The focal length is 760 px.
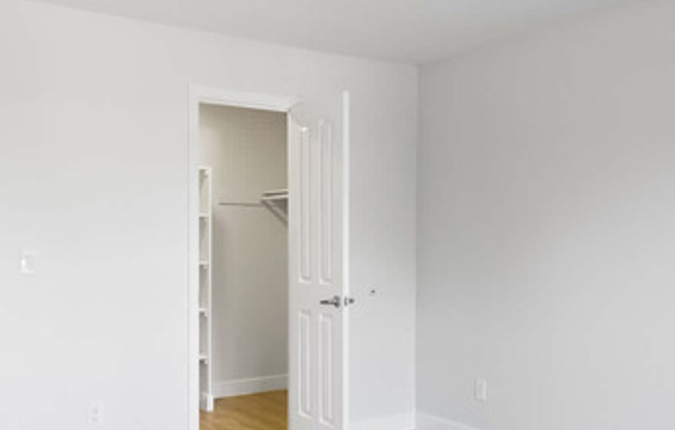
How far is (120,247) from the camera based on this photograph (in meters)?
4.09

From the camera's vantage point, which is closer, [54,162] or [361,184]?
[54,162]

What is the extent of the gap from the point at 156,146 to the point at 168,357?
116 centimetres

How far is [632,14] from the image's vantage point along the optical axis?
374 centimetres

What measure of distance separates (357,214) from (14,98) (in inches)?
82.8

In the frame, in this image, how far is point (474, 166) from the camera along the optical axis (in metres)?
4.72

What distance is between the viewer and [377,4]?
3890 mm

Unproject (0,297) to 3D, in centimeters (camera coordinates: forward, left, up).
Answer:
(377, 163, -41)

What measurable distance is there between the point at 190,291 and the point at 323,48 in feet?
5.57

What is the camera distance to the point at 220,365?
6.15 metres

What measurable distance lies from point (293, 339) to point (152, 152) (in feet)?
4.58

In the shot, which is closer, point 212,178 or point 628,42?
point 628,42

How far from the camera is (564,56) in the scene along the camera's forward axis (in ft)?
13.5

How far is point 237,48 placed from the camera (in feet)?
14.7

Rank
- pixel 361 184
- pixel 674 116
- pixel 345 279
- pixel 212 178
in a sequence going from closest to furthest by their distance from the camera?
pixel 674 116 → pixel 345 279 → pixel 361 184 → pixel 212 178

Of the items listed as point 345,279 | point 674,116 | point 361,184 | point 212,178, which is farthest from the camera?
point 212,178

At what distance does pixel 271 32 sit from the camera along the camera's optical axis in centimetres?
440

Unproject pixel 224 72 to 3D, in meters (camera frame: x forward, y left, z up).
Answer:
(4.44, 0.64, 0.80)

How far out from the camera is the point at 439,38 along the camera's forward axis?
14.8ft

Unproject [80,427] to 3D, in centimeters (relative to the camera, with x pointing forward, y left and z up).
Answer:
(393, 132, -110)

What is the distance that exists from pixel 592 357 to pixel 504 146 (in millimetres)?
1353

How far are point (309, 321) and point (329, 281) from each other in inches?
13.3

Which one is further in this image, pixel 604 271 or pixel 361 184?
pixel 361 184
